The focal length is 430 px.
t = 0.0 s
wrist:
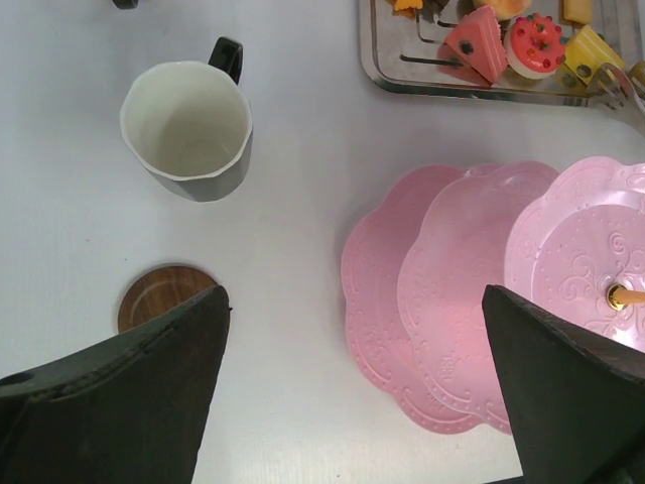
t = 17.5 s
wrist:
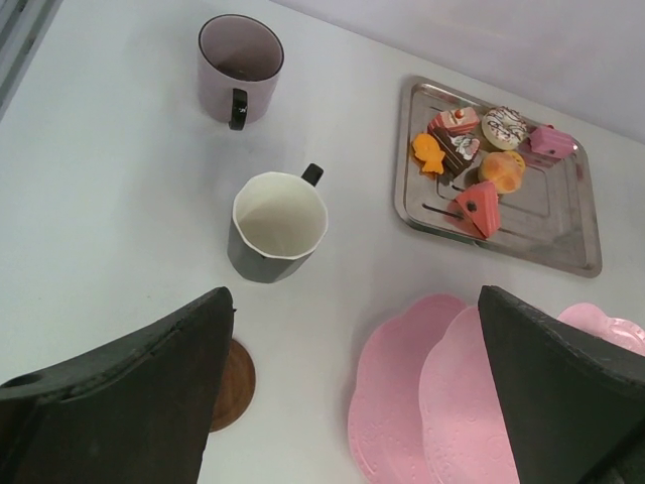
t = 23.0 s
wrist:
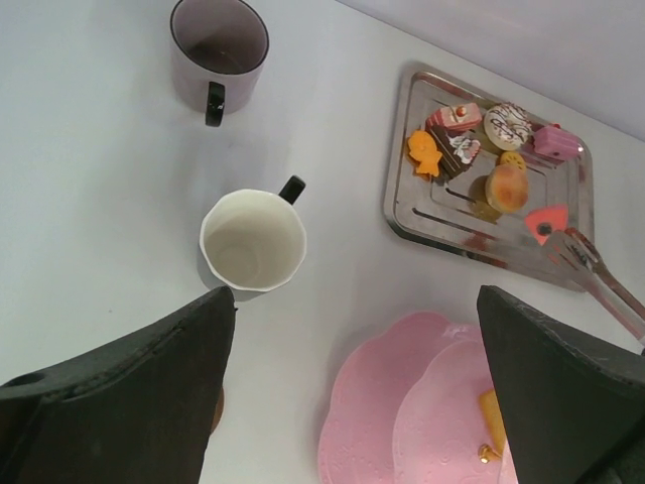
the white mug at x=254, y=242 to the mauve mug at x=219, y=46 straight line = 0.223 metres.
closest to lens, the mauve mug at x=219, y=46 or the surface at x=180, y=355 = The surface at x=180, y=355.
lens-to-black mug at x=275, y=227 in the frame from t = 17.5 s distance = 0.468 metres.
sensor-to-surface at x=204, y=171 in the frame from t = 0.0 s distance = 0.401 metres.
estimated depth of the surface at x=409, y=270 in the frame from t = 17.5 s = 0.529 metres.
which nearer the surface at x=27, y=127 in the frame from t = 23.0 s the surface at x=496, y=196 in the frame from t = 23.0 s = The surface at x=27, y=127 in the frame from t = 23.0 s.
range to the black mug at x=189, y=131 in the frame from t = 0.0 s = 0.381 metres.
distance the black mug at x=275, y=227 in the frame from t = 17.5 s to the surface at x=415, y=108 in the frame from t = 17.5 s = 0.308 metres.
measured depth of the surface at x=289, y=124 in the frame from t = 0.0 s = 0.424 metres.
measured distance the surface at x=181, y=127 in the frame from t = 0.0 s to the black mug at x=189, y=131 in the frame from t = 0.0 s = 0.011 metres.
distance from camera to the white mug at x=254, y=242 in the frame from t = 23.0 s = 0.435 metres.
